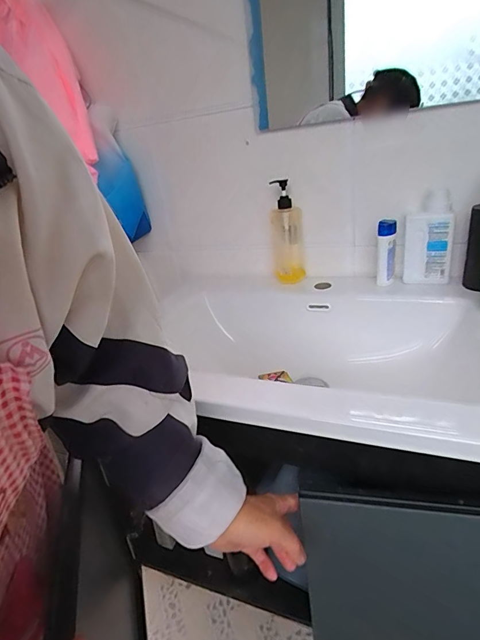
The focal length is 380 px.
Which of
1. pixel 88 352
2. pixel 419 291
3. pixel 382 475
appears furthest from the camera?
pixel 419 291

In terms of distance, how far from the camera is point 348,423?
43.3 centimetres

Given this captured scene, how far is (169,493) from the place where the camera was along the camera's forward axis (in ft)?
1.20

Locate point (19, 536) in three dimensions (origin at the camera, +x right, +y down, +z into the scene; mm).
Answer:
(-218, 214, 377)

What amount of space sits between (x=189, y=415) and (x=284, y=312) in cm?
47.2

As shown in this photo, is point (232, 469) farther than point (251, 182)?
No

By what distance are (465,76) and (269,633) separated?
222.5cm

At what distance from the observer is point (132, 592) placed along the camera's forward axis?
70.1cm

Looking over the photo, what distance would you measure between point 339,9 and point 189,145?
1.50 meters

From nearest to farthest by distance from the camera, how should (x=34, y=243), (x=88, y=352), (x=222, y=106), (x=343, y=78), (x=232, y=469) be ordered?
(x=34, y=243), (x=88, y=352), (x=232, y=469), (x=222, y=106), (x=343, y=78)

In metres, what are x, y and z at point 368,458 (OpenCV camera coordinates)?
(0.159, 0.172, 0.472)

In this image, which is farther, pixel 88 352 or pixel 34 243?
pixel 88 352

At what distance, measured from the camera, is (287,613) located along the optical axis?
2.209 feet

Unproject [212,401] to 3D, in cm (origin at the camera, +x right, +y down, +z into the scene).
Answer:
(-3.5, 10.5, 49.1)

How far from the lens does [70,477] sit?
49.3 centimetres

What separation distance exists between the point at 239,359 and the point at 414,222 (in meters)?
0.46

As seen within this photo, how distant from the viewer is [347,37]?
2.00 meters

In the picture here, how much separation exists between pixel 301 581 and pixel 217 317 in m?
0.55

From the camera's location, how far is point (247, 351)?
870 mm

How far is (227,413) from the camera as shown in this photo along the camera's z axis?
48.6 cm

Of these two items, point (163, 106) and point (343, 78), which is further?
point (343, 78)

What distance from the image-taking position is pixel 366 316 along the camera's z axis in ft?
2.54

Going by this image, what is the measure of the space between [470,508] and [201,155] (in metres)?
0.86
